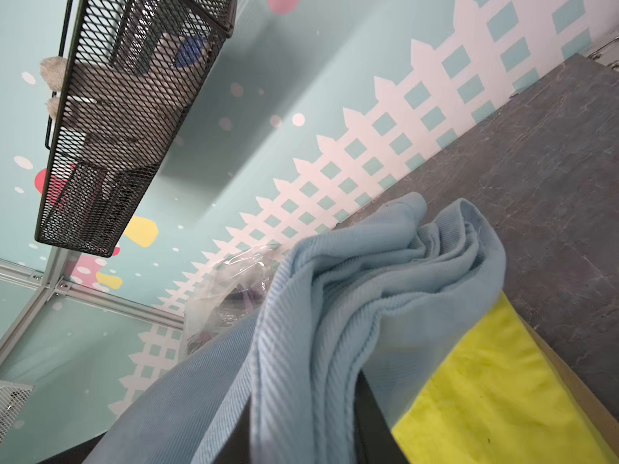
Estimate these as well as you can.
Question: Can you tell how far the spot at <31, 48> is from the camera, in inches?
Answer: approximately 14.1 in

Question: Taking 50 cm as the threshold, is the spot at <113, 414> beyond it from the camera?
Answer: yep

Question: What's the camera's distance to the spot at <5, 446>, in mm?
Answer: approximately 582 mm

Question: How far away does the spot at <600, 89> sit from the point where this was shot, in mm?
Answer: approximately 290 mm

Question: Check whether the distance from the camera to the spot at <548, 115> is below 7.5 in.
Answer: nope

